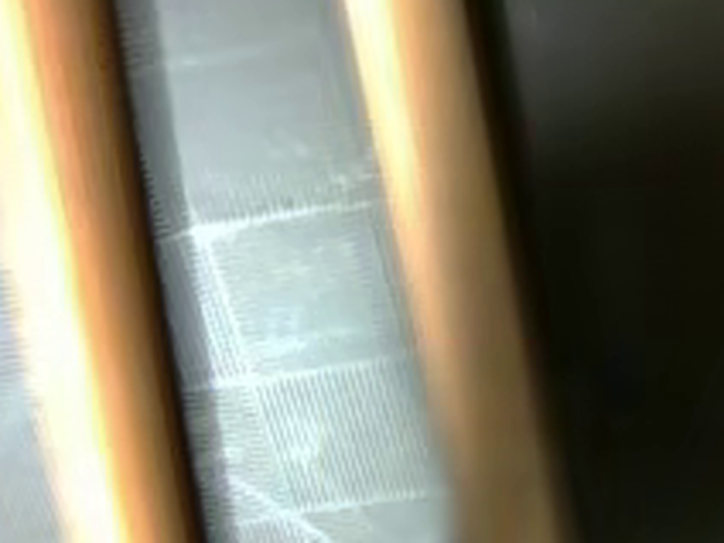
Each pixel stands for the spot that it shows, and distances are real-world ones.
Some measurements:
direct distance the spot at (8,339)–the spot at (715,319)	0.056 meters.
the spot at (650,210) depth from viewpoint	0.081 meters.
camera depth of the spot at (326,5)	0.081 meters.
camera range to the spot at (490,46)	0.079 meters.
